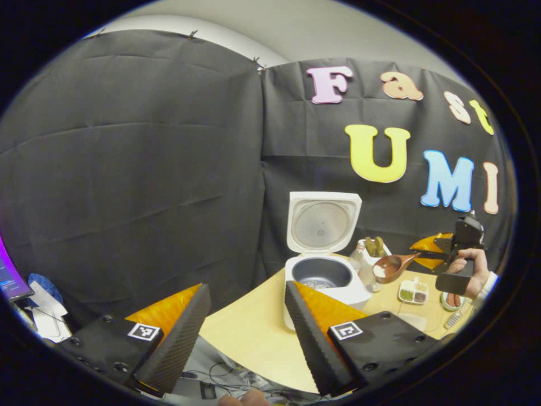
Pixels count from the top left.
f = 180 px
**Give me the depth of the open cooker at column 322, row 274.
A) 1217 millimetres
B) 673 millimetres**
B) 673 millimetres

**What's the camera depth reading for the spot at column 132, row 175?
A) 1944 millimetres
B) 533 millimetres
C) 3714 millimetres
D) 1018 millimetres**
B) 533 millimetres

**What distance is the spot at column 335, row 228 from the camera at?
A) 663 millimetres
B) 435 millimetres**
A) 663 millimetres

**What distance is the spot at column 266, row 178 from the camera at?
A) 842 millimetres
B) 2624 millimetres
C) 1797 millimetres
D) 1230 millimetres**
D) 1230 millimetres

